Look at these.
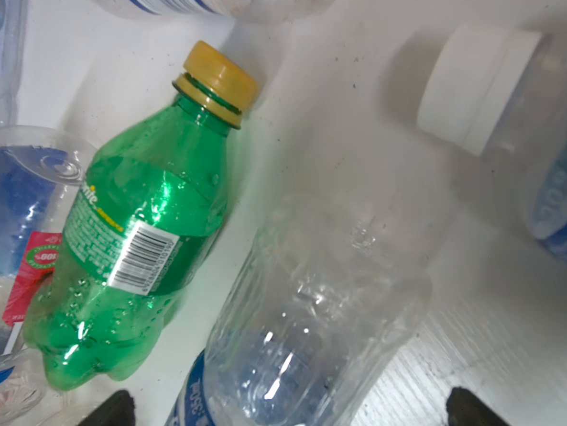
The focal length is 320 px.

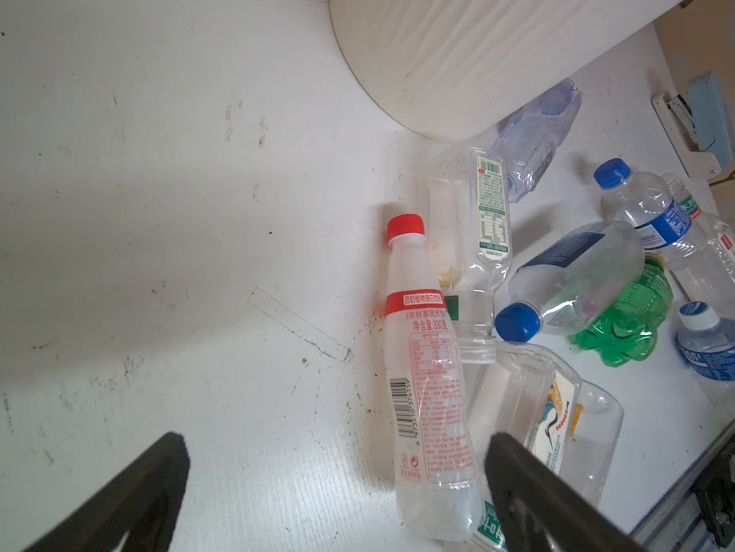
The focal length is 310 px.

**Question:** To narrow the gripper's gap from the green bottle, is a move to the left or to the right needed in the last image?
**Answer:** Right

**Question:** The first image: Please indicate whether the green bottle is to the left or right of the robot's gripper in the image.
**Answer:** Left

